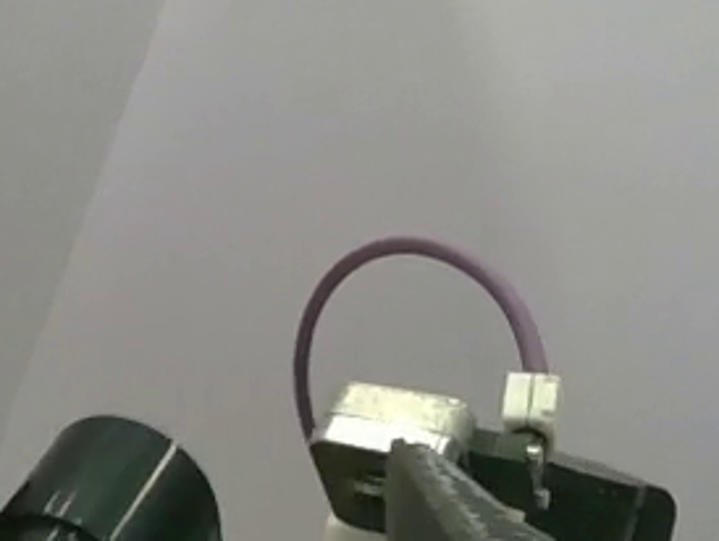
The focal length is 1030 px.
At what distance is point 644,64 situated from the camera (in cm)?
90.7

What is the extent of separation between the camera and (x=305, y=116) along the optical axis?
3.301 feet

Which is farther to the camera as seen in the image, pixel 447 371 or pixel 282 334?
pixel 282 334

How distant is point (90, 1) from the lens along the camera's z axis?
0.98 m

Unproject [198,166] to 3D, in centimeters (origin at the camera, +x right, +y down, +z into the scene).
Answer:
(-16.6, -10.6, 103.7)

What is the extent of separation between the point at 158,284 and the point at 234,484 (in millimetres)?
219

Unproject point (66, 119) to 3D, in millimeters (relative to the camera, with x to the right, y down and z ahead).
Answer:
(-291, -150, 997)

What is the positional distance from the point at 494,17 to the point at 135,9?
36.4 cm

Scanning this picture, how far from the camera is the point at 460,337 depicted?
2.955ft

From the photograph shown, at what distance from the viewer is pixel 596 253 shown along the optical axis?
879mm

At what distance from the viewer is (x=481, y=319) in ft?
2.95

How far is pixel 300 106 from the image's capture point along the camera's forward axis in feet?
3.32

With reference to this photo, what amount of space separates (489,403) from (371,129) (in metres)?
0.28

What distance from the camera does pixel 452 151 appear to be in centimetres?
94.5

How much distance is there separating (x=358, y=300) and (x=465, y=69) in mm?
234

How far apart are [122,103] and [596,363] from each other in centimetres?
55.1

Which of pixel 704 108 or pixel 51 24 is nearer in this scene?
pixel 704 108

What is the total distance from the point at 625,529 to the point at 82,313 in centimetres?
80.2

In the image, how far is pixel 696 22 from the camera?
0.90 metres

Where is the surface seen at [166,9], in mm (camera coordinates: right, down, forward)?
(-209, -281, 1094)
